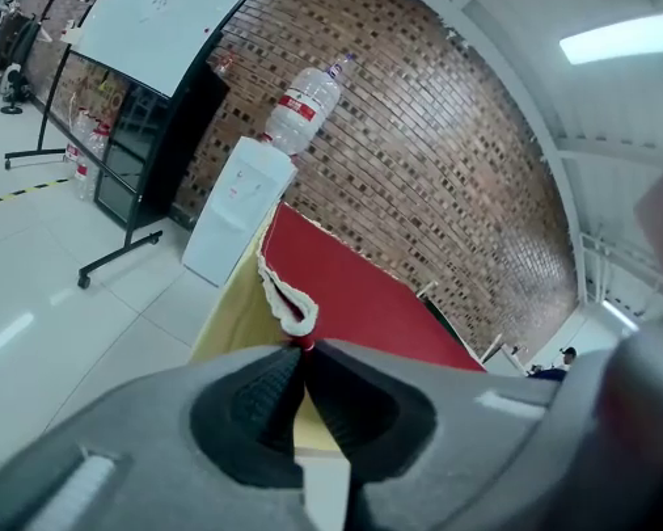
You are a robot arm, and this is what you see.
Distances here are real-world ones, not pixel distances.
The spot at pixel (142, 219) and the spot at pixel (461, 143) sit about 225.2 cm from each other.
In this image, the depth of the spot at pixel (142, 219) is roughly 89.5 cm.
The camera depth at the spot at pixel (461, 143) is 118.1 cm.
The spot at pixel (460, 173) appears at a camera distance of 128.6 cm.
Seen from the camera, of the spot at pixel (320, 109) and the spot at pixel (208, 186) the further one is the spot at pixel (208, 186).
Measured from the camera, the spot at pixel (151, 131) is 59.6 cm away.
